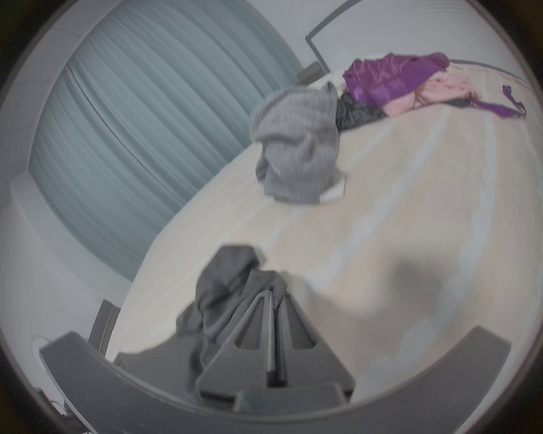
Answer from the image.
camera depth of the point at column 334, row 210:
0.136 m.
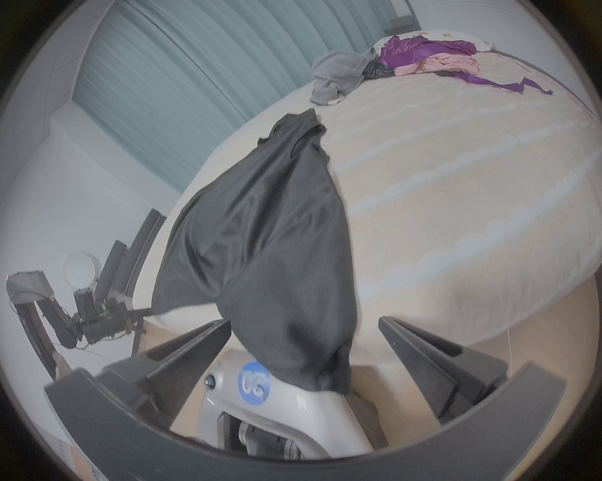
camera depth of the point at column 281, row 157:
0.299 m.
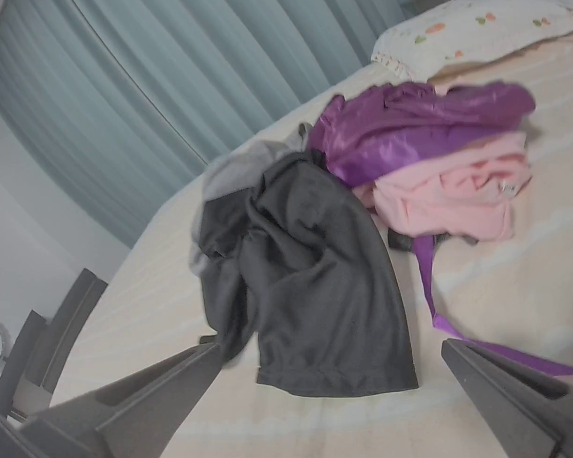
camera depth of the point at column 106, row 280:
2.251 m.
